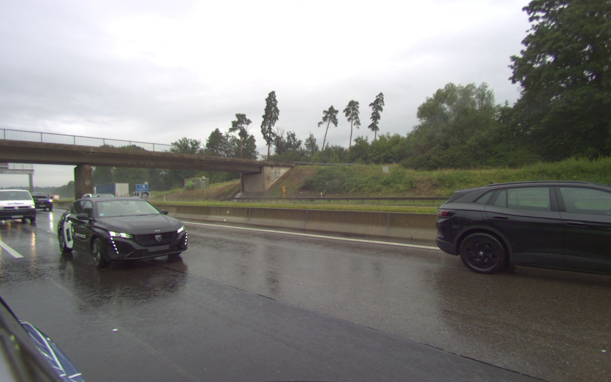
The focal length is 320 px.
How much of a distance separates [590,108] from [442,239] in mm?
37144

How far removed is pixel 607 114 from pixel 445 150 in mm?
16065

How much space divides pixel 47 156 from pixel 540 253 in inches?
1567

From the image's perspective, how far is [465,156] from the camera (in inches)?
1629

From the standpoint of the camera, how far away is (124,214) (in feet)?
28.5

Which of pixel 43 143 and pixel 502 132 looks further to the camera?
pixel 502 132

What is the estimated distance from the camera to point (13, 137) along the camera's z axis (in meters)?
28.9

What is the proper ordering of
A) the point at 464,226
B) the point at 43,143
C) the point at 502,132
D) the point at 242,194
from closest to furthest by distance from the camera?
the point at 464,226 < the point at 43,143 < the point at 502,132 < the point at 242,194

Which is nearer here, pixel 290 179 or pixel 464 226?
pixel 464 226

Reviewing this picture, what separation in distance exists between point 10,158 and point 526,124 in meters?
61.2

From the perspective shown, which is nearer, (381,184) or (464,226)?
(464,226)

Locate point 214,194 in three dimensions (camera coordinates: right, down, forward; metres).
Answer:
(-17.36, 0.92, 64.15)

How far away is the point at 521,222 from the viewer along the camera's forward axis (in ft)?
17.3

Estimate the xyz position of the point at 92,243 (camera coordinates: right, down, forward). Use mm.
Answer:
(-4411, 1106, 6709)

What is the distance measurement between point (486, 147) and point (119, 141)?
4581 cm

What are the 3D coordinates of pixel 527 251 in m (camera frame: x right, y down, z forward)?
(3.70, 0.98, 5.18)

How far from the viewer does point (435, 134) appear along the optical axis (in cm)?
4742

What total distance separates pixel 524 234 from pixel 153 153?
39503mm

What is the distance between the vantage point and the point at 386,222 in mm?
10380

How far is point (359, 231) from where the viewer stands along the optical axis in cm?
1088

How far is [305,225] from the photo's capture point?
12.5 meters

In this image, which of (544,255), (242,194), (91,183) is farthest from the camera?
(242,194)

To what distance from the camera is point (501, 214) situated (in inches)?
216
